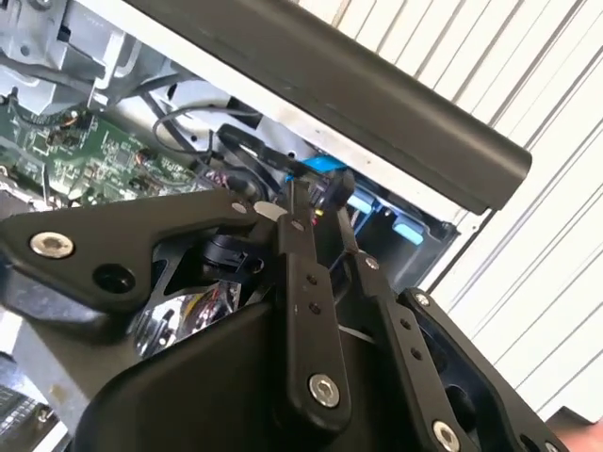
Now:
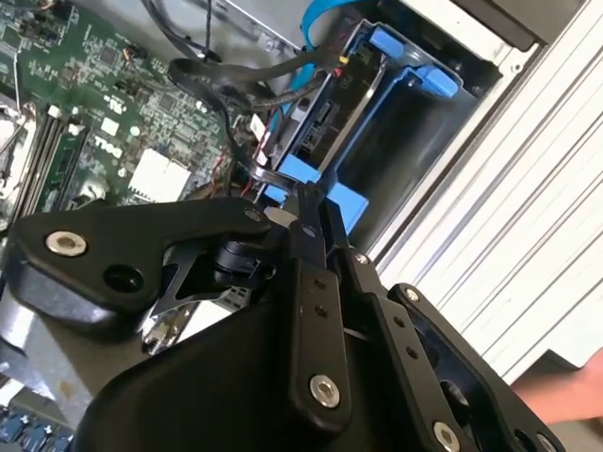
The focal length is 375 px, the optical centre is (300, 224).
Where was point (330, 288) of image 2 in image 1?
on the gripper
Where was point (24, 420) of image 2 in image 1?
out of view
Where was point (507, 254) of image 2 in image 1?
[503, 328]
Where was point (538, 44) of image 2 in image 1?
[491, 209]
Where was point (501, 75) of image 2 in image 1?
[460, 233]
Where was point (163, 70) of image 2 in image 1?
[171, 168]
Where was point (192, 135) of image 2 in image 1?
hidden
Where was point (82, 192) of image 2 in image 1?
hidden
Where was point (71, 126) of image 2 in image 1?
hidden
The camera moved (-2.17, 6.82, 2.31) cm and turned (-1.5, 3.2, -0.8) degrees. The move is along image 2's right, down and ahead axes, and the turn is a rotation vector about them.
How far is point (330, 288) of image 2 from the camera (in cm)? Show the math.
In image 1: it moves with the camera, so can't triangulate
Estimated depth ≈ 9.4 cm
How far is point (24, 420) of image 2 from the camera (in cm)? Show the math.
In image 1: out of view, so can't triangulate
Estimated depth ≈ 31.0 cm
